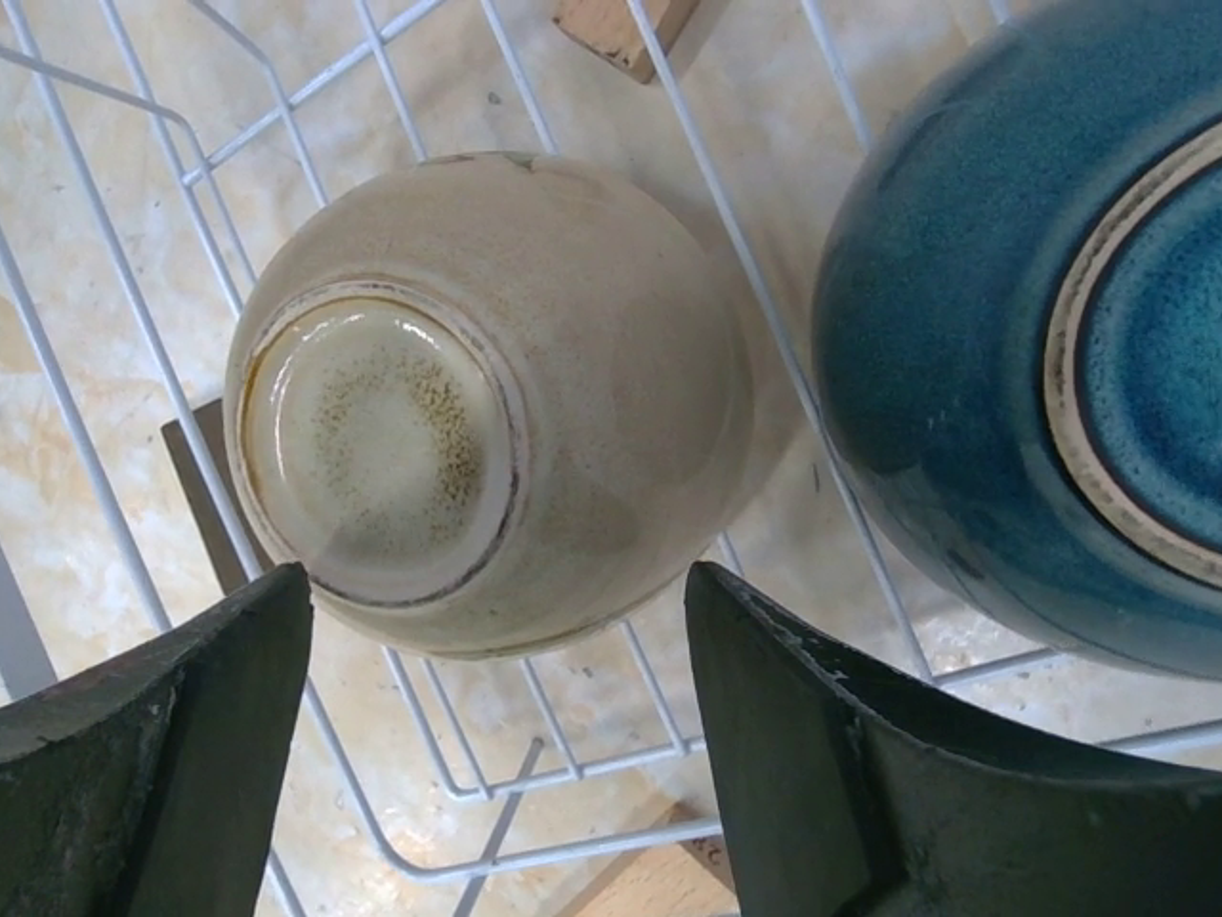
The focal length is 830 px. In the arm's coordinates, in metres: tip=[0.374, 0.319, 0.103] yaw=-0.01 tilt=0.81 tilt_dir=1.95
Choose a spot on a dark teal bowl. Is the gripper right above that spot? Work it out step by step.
Dark teal bowl: at (1074, 319)
Where the gripper would land: (497, 578)
Offset right in the picture ≈ 0.083 m
Offset up in the picture ≈ 0.045 m
Picture right, in the arm's axes = (cos(yaw), sin(yaw)) = (cos(-0.01), sin(-0.01)) = (1.000, -0.010)
Picture up, in the arm's axes = (-sin(yaw), cos(yaw)) = (0.010, 1.000)
Move = offset right × picture right + offset up × picture up = 0.083 × (1.000, -0.010) + 0.045 × (0.010, 1.000) = (0.083, 0.044) m
New position = tip + move = (0.374, 0.319) + (0.083, 0.044) = (0.457, 0.363) m
Length of the move = √(0.083² + 0.044²) = 0.094 m
Lined up (within 0.02 m)? 0.094 ≥ 0.02, so no
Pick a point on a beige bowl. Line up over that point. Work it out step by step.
Beige bowl: at (487, 367)
Where the gripper would land: (497, 578)
Offset right in the picture ≈ 0.003 m
Offset up in the picture ≈ 0.038 m
Picture right, in the arm's axes = (cos(yaw), sin(yaw)) = (cos(-0.01), sin(-0.01)) = (1.000, -0.010)
Picture up, in the arm's axes = (-sin(yaw), cos(yaw)) = (0.010, 1.000)
Move = offset right × picture right + offset up × picture up = 0.003 × (1.000, -0.010) + 0.038 × (0.010, 1.000) = (0.003, 0.038) m
New position = tip + move = (0.374, 0.319) + (0.003, 0.038) = (0.377, 0.357) m
Length of the move = √(0.003² + 0.038²) = 0.038 m
Lined up before moving (within 0.02 m)? 0.038 ≥ 0.02, so no
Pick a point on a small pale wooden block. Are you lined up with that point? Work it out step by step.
Small pale wooden block: at (617, 42)
Where the gripper would land: (497, 578)
Offset right in the picture ≈ 0.003 m
Offset up in the picture ≈ 0.113 m
Picture right, in the arm's axes = (cos(yaw), sin(yaw)) = (cos(-0.01), sin(-0.01)) = (1.000, -0.010)
Picture up, in the arm's axes = (-sin(yaw), cos(yaw)) = (0.010, 1.000)
Move = offset right × picture right + offset up × picture up = 0.003 × (1.000, -0.010) + 0.113 × (0.010, 1.000) = (0.004, 0.113) m
New position = tip + move = (0.374, 0.319) + (0.004, 0.113) = (0.378, 0.432) m
Length of the move = √(0.004² + 0.113²) = 0.113 m
Lined up (within 0.02 m)? 0.113 ≥ 0.02, so no
